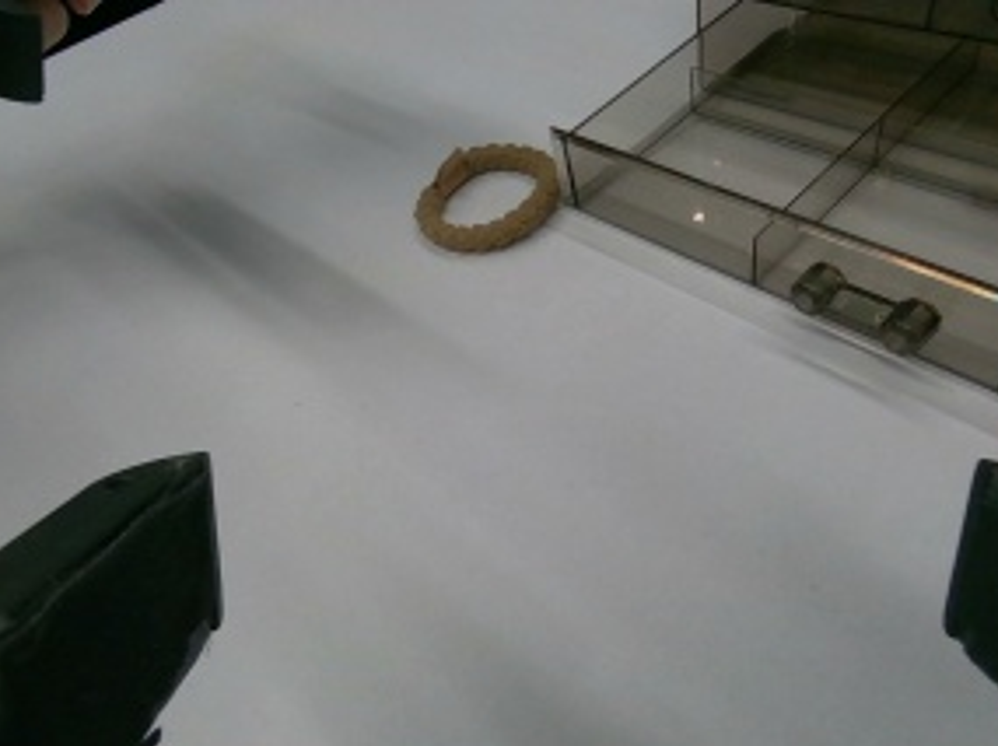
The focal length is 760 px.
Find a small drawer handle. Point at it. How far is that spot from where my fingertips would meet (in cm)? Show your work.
Where the fingertips would meet: pixel (563, 464), depth: about 11.2 cm
Small drawer handle: pixel (898, 323), depth: about 18.4 cm
Forward = object depth - fingertip depth = 18.4 - 11.2 = 7.2 cm
Right of the fingertips: about 8.7 cm
Down from the fingertips: about -3.0 cm
Distance = sqrt(forward^2 + right^2 + down^2) = sqrt(7.2^2 + 8.7^2 + (-3.0)^2) = 11.7 cm
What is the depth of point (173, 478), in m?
0.077
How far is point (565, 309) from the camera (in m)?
0.237
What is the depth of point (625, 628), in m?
0.169
